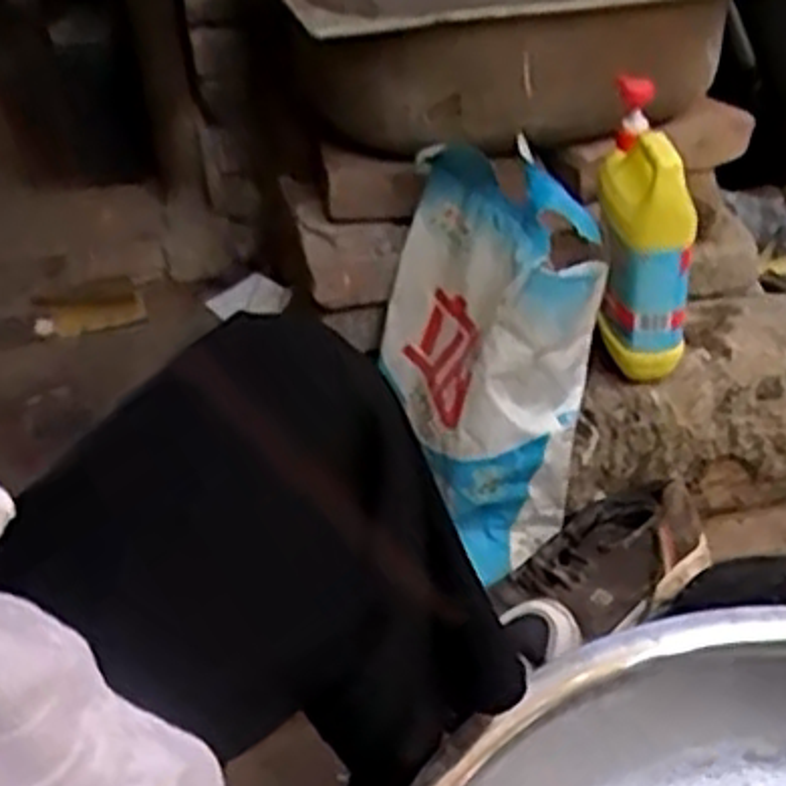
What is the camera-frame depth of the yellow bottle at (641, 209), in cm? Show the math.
Edges: (647, 78), (647, 382)
Real size across the line of sight: about 27.9 cm
Size in the image = 382 - 78 = 304 px
Focal length: about 1140 px
Distance = focal length * real size / size in the image = 1140 * 27.9 / 304 = 104.6 cm
